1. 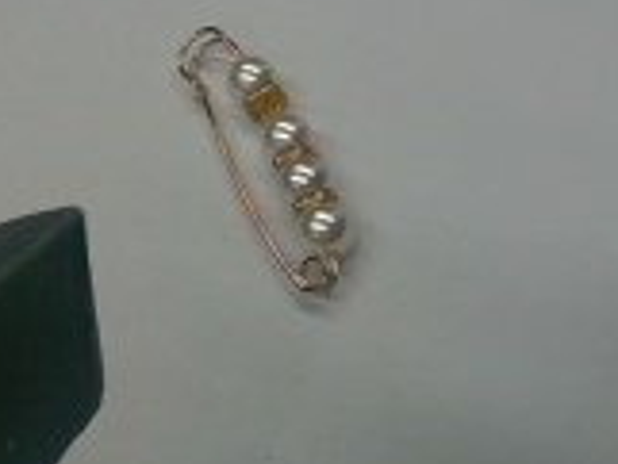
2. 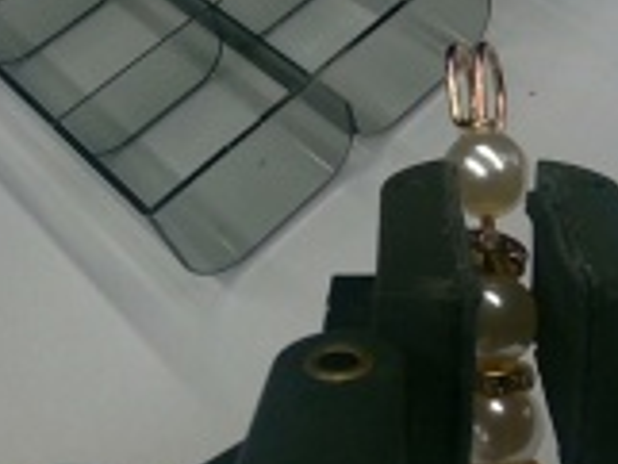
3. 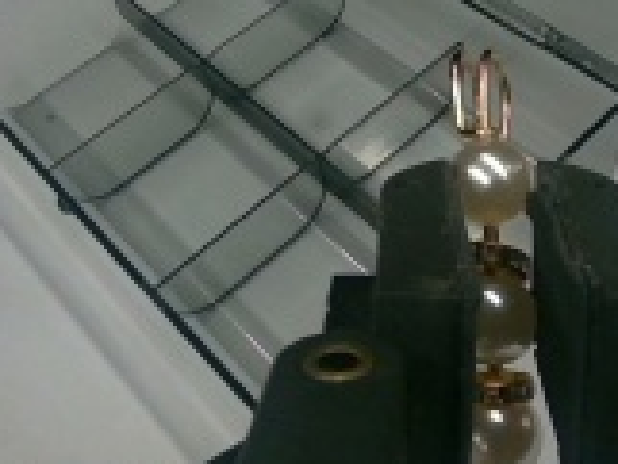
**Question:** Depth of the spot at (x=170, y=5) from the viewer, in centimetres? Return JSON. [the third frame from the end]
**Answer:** {"result_cm": 22.2}

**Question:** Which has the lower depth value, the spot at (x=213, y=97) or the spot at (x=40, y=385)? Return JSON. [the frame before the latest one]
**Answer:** {"result": "spot at (x=40, y=385)"}

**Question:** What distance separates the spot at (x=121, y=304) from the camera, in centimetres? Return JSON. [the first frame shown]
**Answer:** {"result_cm": 17.4}

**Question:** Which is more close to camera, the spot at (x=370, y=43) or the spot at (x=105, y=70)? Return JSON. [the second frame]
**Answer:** {"result": "spot at (x=370, y=43)"}

